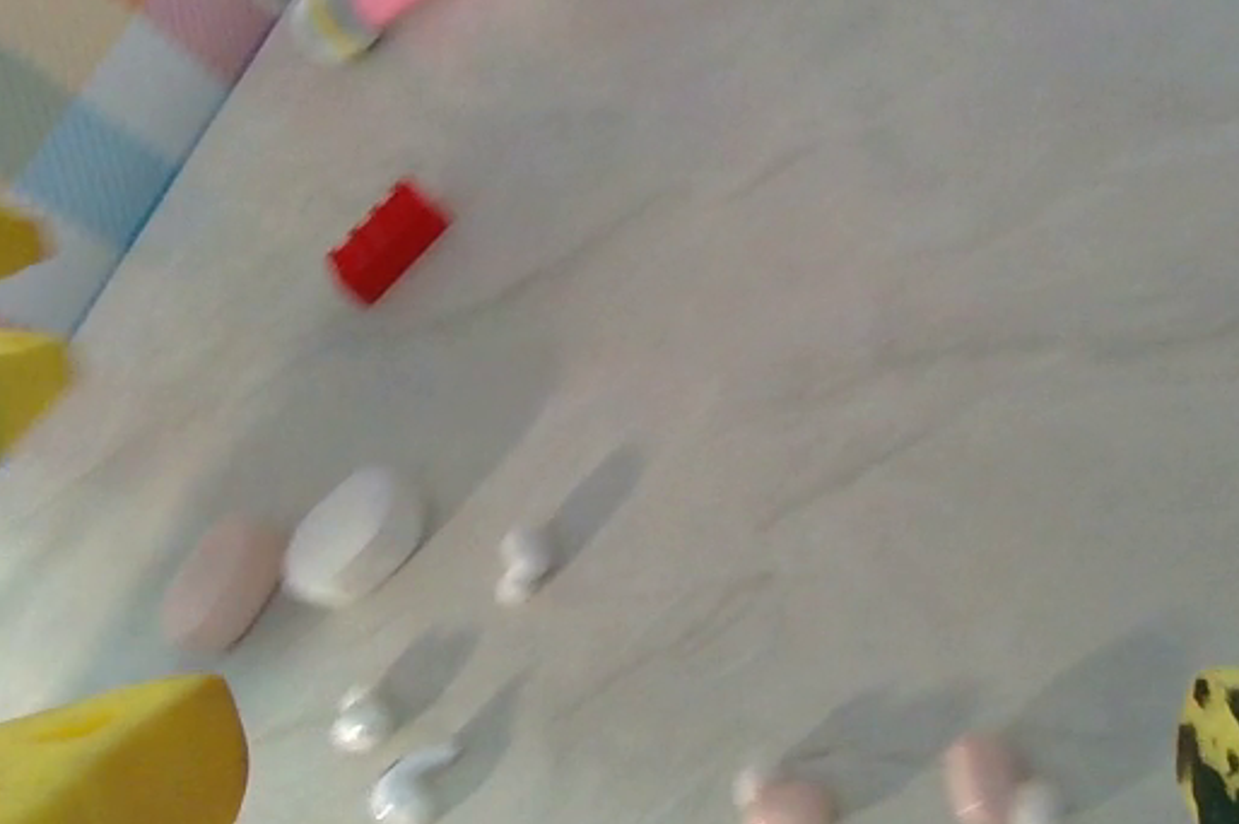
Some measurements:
the white stemmed earbud near (x=401, y=801) vs the red block near (x=379, y=251) farther - The red block.
the red block near (x=379, y=251) measured length - 60 mm.
the red block near (x=379, y=251) grip opening - 32 mm.
